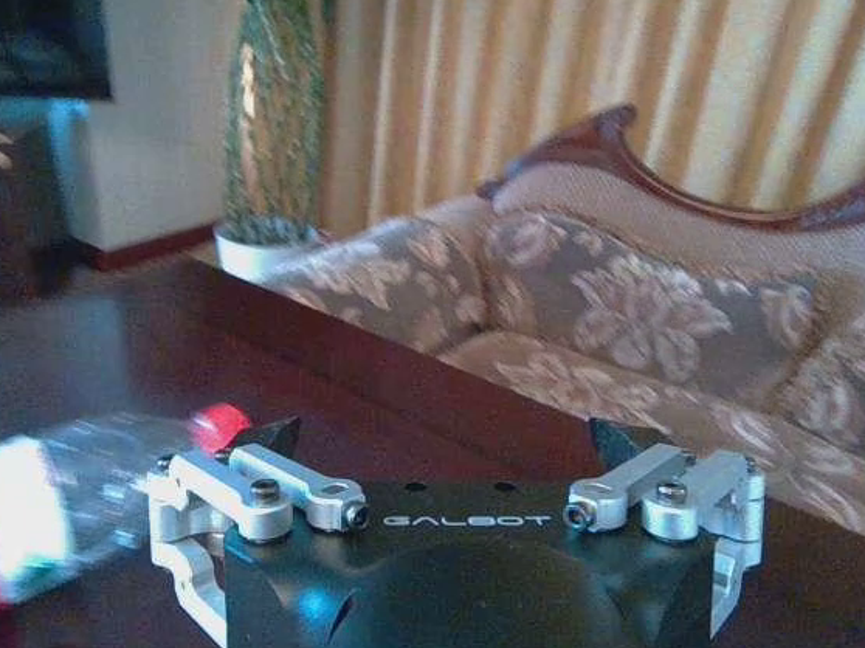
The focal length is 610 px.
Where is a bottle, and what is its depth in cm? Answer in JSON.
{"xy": [53, 509], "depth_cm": 24.1}
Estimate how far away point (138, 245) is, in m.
2.499
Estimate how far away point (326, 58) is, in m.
2.435
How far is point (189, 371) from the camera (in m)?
0.423
